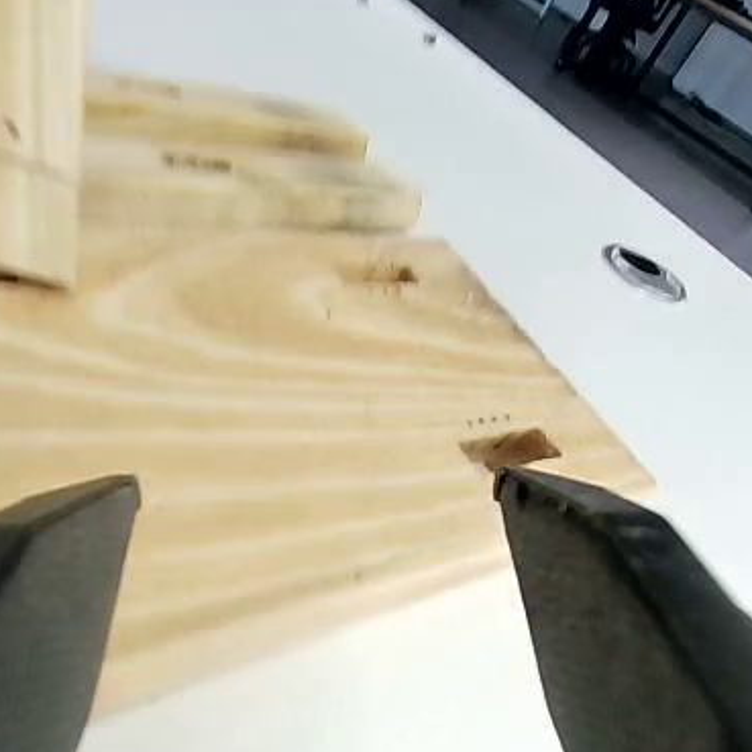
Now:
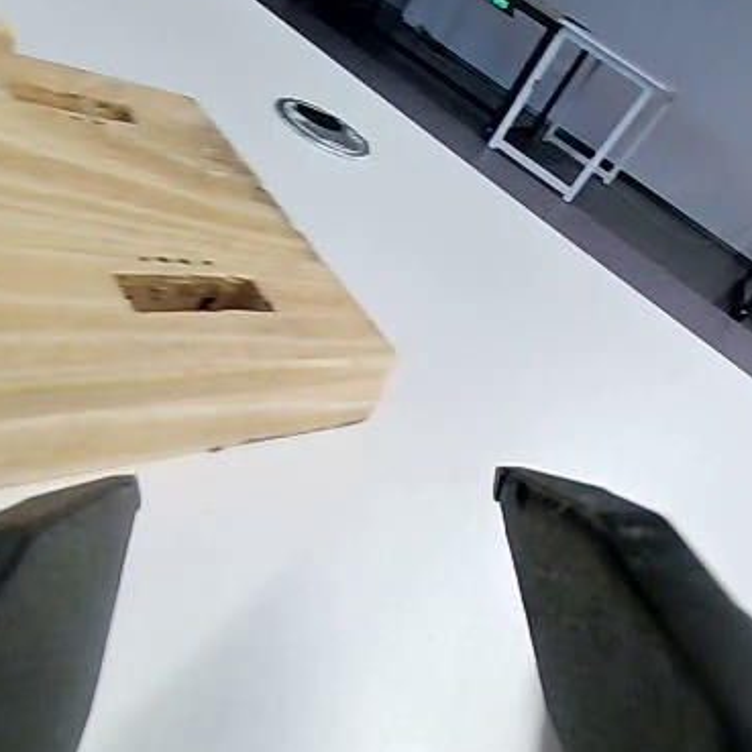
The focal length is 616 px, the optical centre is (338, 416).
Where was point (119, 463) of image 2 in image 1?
[504, 584]
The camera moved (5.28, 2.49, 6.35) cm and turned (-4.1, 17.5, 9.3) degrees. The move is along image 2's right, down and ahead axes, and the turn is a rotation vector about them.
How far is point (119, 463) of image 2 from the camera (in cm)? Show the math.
Match in image 1: (504, 584)
Lens distortion: small
Without the rotation = (504, 584) rotated by (4.1, -17.5, -9.3) degrees = (332, 519)
Parallax in x = 332 - 119 = 213 px
Pixels from centre = 332 - 338 = -6 px
Depth = (focal length · move right - pixels from centre · move ahead) / parallax = (616 · 5.28 - (-6) · 6.35) / 213 = (3252.48 - (-38.1)) / 213 = 3290.58 / 213 = 15.4 cm
